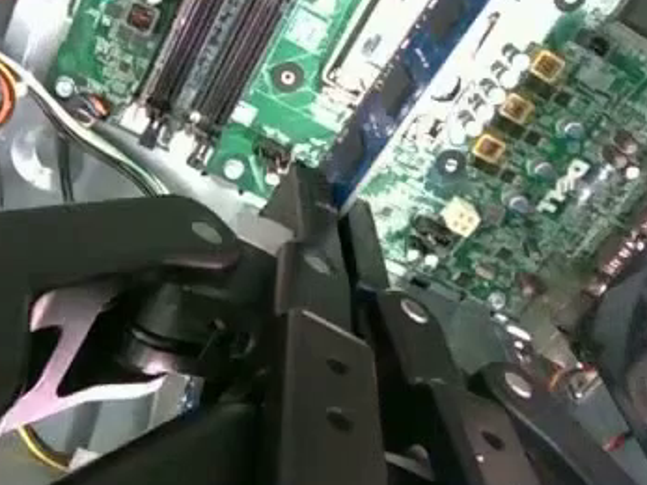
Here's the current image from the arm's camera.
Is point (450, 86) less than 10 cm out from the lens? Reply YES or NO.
NO
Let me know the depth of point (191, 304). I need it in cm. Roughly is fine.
approximately 11 cm
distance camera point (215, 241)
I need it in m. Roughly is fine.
approximately 0.11 m
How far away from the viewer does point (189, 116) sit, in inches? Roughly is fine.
approximately 11 in
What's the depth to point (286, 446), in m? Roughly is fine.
approximately 0.07 m
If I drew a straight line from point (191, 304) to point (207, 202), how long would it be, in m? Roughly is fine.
approximately 0.21 m
